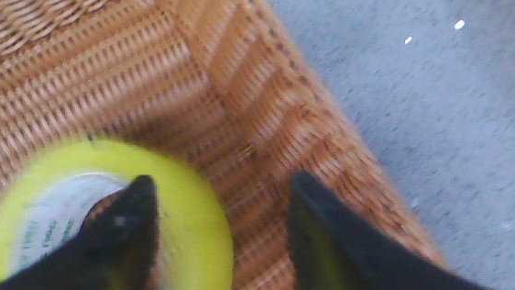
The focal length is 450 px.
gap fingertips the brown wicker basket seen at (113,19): 9 in
